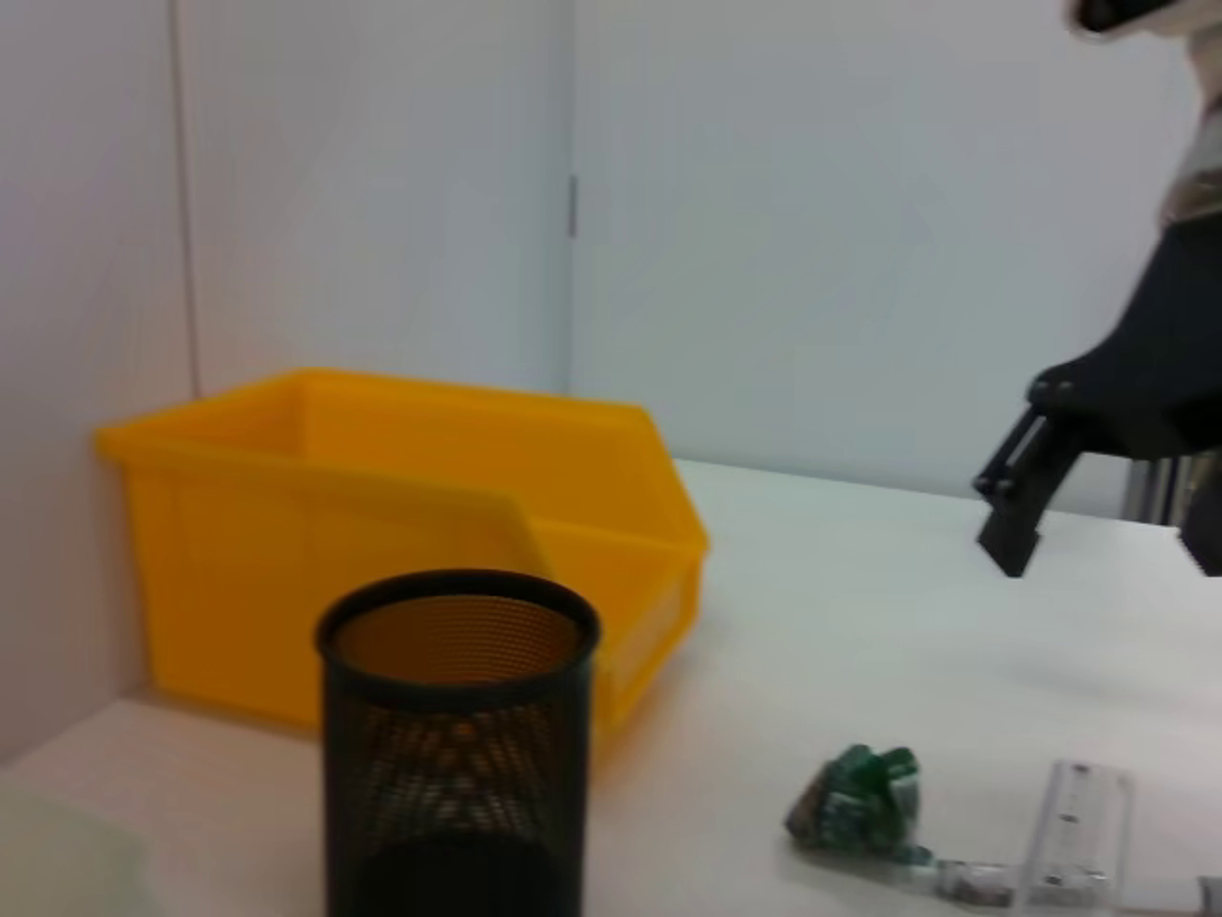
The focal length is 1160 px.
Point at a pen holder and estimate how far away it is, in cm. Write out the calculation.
Position in the image: (461, 767)
Opposite edges: (323, 743), (589, 743)
Size in the image = 589 - 323 = 266 px
Actual size: about 7.4 cm
Distance from the camera = focal length * actual size / size in the image = 1160 * 7.4 / 266 = 32.3 cm
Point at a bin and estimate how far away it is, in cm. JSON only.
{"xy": [384, 518], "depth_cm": 42.5}
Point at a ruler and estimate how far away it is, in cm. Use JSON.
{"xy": [1070, 862], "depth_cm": 39.9}
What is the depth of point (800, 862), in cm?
40.6
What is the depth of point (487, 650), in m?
0.38
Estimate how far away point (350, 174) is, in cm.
60.5
